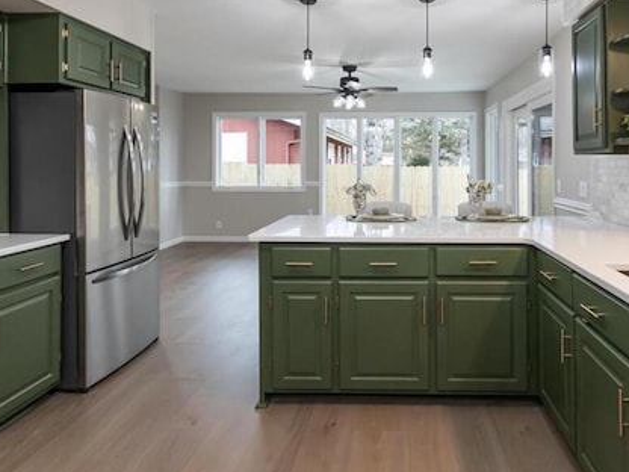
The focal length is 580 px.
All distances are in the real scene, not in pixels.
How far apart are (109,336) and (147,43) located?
212 centimetres

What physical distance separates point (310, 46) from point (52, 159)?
3269mm

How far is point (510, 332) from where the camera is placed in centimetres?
285

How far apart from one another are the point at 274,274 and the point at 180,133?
7.27m

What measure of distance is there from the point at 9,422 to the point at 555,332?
260cm

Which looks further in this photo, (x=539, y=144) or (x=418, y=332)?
(x=539, y=144)

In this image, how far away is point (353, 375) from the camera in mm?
2986

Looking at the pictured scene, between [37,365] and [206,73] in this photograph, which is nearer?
[37,365]

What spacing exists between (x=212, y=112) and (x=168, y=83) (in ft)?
3.74

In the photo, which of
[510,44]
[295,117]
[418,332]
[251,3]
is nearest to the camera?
[418,332]

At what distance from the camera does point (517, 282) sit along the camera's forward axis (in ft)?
9.28

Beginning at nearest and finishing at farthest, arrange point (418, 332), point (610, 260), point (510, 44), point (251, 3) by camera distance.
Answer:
1. point (610, 260)
2. point (418, 332)
3. point (251, 3)
4. point (510, 44)

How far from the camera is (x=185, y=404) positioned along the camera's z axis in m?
3.12

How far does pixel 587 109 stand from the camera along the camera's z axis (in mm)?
2913

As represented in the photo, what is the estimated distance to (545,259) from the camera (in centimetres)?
262

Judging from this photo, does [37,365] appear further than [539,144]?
No

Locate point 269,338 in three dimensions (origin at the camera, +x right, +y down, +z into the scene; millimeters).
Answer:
(-223, 520, 3015)

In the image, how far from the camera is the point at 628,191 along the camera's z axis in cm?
319

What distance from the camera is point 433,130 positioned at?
9281mm

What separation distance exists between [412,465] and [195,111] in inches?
327

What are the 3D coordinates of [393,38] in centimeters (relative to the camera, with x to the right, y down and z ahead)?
(76, -188, 545)

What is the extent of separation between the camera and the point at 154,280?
161 inches

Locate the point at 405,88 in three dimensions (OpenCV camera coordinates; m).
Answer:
(1.39, -2.23, 8.65)
